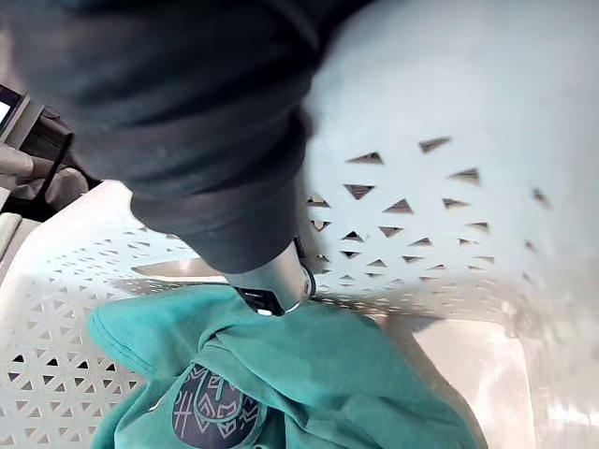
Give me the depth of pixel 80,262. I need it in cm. Pixel 80,262 sits about 15.3 centimeters away.
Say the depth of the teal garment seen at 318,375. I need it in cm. 11.8 centimeters.
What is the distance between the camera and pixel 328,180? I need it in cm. Depth: 6.5 centimeters.
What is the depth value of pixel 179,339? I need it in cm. The camera is 16.1 centimeters from pixel 179,339.
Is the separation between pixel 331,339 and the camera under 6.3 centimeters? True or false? False
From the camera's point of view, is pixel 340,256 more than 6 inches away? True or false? False
